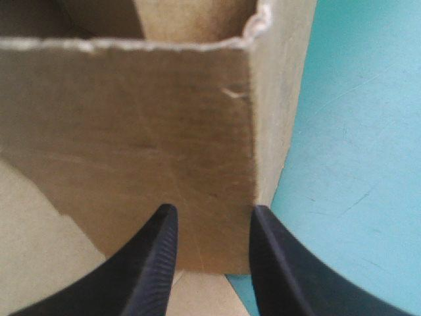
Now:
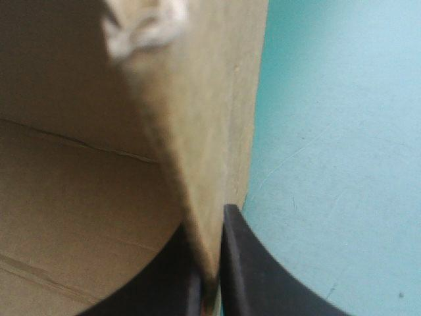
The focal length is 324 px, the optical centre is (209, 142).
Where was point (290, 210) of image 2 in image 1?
[340, 133]
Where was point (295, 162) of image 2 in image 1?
[350, 96]
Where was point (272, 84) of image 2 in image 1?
[339, 28]
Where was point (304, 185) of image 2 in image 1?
[355, 115]
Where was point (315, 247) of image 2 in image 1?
[357, 163]
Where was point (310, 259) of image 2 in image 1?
[351, 171]
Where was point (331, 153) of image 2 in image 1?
[386, 91]
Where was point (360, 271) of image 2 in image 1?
[393, 184]
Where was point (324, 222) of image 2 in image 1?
[369, 145]
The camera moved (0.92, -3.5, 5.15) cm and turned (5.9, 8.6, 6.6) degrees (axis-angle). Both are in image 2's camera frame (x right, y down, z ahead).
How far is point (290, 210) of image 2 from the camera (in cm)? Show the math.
Match in image 1: (340, 133)
Lens distortion: small
Without the rotation = (340, 133) rotated by (-5.9, -8.6, -6.6) degrees = (286, 154)
Disparity in y = 154 - 210 = -56 px
Pixels from centre = 154 - 142 = 12 px
Depth = (focal length * move down - pixels from centre * move ahead) / disparity = (324 * (-3.5) - 12 * 5.15) / (-56) = (-1134 - 61.8) / (-56) = -1195.8 / (-56) = 21.4 cm
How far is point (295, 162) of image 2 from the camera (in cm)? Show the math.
Match in image 1: (350, 96)
Lens distortion: small
Without the rotation = (350, 96) rotated by (-5.9, -8.6, -6.6) degrees = (290, 119)
Disparity in y = 119 - 162 = -43 px
Pixels from centre = 119 - 142 = -23 px
Depth = (focal length * move down - pixels from centre * move ahead) / disparity = (324 * (-3.5) - (-23) * 5.15) / (-43) = (-1134 - (-118.45)) / (-43) = -1015.55 / (-43) = 23.6 cm
